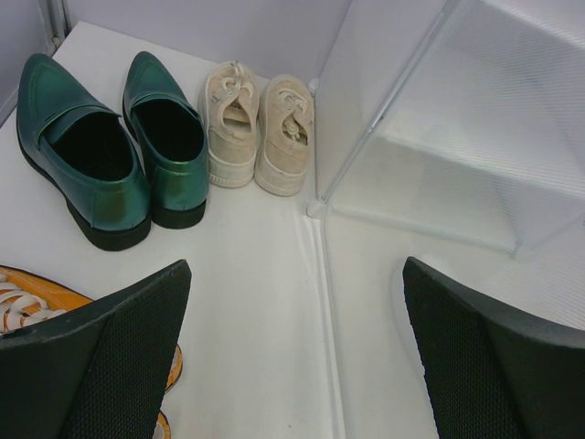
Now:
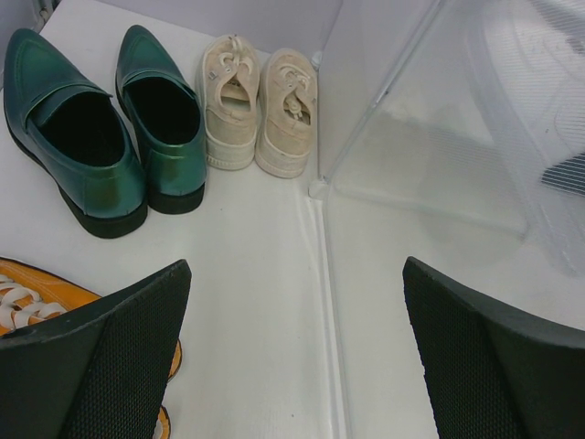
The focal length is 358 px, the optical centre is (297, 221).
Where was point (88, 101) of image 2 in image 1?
[98, 121]
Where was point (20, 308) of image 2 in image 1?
[28, 315]
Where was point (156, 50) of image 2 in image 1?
[163, 75]
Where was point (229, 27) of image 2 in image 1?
[231, 54]
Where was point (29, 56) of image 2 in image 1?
[44, 78]
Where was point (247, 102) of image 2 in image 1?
[247, 124]
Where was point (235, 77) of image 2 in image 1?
[236, 100]
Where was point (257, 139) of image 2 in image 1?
[256, 158]
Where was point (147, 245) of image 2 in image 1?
[150, 258]
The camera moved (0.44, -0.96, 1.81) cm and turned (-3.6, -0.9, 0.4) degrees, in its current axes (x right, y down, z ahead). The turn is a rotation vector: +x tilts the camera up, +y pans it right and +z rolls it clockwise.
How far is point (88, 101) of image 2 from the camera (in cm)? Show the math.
In image 1: (98, 121)
Lens distortion: small
Without the rotation = (98, 121) rotated by (3.6, 0.9, -0.4) degrees = (101, 99)
Disparity in x = 101 − 88 = 13 px
Pixels from centre = 101 − 297 = -196 px
Depth = (focal length × move right − pixels from centre × move ahead) ÷ disparity = (358 × 0.44 − (-196) × 1.81) ÷ 13 = (157.52 − (-354.76)) ÷ 13 = 512.28 ÷ 13 = 39.4 cm
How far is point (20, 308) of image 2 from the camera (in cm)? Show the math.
In image 1: (28, 315)
Lens distortion: small
Without the rotation = (28, 315) rotated by (3.6, 0.9, -0.4) degrees = (41, 292)
Disparity in x = 41 − 20 = 21 px
Pixels from centre = 41 − 297 = -256 px
Depth = (focal length × move right − pixels from centre × move ahead) ÷ disparity = (358 × 0.44 − (-256) × 1.81) ÷ 21 = (157.52 − (-463.36)) ÷ 21 = 620.88 ÷ 21 = 29.6 cm
